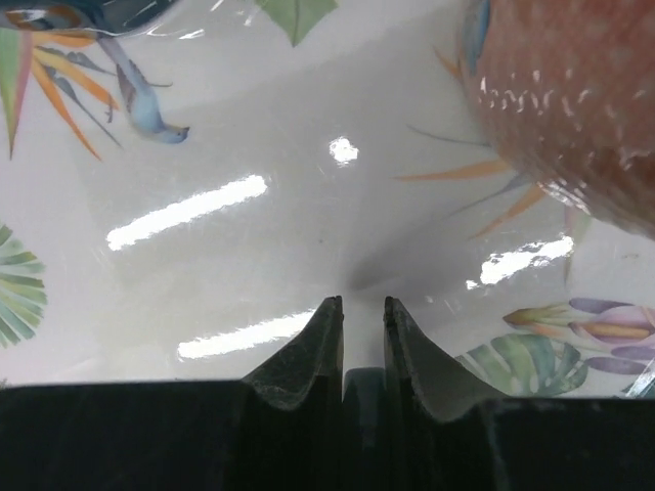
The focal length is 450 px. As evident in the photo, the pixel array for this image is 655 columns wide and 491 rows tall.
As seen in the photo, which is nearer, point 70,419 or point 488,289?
point 70,419

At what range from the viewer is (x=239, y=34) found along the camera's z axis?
132 mm

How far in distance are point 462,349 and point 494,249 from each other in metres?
0.042

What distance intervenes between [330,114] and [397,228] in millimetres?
42

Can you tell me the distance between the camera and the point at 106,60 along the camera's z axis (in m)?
0.145

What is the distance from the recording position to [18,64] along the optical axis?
0.152 meters

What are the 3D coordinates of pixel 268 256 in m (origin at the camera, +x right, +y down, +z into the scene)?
(-0.020, 0.004, 0.160)

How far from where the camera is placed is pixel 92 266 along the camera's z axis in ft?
0.589

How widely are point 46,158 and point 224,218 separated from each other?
0.066 metres

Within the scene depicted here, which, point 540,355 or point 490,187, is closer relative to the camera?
point 490,187

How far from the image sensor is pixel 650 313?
13.9cm

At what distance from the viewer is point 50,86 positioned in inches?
6.00

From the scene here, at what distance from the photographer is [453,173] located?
0.134 metres

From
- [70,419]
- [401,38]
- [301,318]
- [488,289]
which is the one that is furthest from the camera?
[301,318]

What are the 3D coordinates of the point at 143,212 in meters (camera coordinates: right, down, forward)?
(-0.065, -0.012, 0.164)

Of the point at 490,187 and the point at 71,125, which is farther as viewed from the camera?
the point at 71,125

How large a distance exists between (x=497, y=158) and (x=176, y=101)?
0.101 m

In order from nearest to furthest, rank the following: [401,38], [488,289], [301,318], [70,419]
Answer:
[70,419] < [401,38] < [488,289] < [301,318]

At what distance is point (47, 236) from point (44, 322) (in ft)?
0.143

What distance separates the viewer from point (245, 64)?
5.33 inches

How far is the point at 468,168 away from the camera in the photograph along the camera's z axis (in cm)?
13.3

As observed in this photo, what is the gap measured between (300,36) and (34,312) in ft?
0.526

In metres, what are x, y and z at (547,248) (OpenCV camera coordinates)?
(0.071, 0.001, 0.137)
